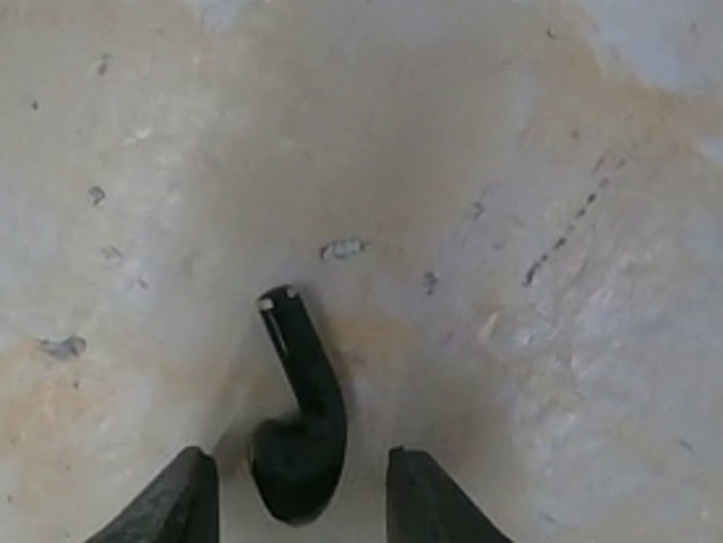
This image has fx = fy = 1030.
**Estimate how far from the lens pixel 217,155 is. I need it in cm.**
14.1

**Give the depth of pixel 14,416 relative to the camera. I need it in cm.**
14.9

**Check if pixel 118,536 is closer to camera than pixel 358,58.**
Yes.

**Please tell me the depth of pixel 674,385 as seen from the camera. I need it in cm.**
14.8

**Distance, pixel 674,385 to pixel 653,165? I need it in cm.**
3.2

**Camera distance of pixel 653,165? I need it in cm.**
14.1

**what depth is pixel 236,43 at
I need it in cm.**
13.8

